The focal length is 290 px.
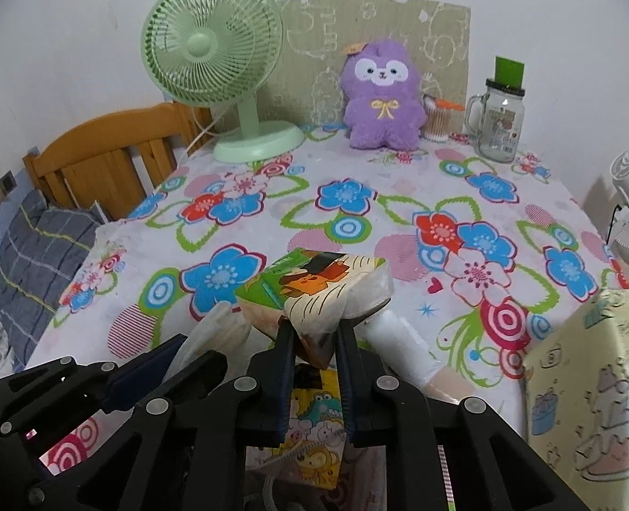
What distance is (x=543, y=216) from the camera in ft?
0.958

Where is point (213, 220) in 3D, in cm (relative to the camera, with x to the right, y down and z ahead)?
(-12.4, -4.3, 33.4)

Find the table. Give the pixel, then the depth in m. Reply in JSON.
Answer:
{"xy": [410, 198], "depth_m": 0.332}

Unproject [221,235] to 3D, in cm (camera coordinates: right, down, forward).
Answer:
(-10.5, -2.3, 31.1)

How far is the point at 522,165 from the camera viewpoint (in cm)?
40.0

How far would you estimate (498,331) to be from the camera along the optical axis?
0.191 m

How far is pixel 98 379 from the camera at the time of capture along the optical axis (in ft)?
0.291

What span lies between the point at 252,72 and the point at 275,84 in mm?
212

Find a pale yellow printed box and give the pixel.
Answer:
[608, 384]

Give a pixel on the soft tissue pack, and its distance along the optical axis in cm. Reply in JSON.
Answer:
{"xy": [317, 282], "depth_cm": 12.0}

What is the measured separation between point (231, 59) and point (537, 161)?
1.862ft

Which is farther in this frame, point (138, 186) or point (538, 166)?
point (138, 186)

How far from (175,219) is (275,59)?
261mm

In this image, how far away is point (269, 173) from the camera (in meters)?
0.411

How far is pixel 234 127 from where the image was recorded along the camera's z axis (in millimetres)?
593

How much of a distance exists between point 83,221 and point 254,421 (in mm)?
973

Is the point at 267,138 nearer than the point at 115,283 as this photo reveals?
No

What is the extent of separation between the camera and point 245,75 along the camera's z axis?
0.333m

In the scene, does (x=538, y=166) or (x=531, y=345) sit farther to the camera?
(x=538, y=166)

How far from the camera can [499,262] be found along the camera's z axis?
0.797 feet
